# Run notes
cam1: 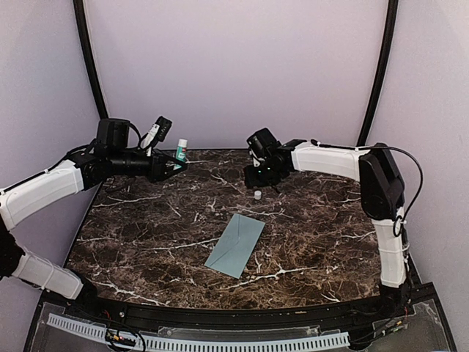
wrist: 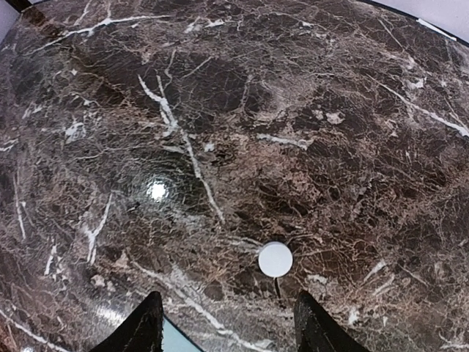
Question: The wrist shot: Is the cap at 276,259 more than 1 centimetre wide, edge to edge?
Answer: yes

